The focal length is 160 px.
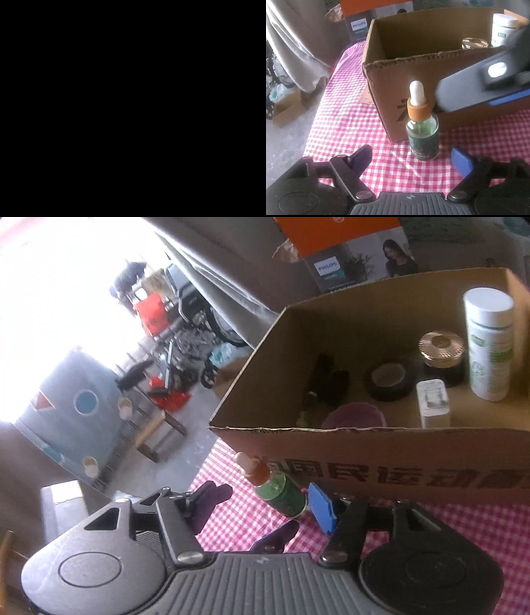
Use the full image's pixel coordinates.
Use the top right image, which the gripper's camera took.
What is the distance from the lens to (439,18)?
10.83 inches

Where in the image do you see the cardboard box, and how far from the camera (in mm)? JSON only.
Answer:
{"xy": [387, 76], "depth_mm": 126}

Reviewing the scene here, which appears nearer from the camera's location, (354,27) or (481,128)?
(481,128)

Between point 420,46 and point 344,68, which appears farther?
point 344,68

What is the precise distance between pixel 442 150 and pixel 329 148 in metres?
0.151

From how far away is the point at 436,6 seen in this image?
132.5cm

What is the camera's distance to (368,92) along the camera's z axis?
10.91 inches

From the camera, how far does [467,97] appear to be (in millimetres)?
74

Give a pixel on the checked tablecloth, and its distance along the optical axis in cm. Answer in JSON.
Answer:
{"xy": [508, 145], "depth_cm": 15.4}

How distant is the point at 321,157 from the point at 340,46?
1.351 m

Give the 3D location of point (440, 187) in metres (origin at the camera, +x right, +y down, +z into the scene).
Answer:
(0.041, 0.080, 0.143)

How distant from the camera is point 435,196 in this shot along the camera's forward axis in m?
0.062

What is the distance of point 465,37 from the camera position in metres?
0.302

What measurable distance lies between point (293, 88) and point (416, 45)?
1212mm

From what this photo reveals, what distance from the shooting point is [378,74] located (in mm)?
125

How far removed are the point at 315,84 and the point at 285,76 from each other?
1.044ft

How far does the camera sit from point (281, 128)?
0.971 metres

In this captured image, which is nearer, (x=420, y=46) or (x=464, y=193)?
(x=464, y=193)

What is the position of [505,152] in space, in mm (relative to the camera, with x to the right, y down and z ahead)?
(123, 52, 149)
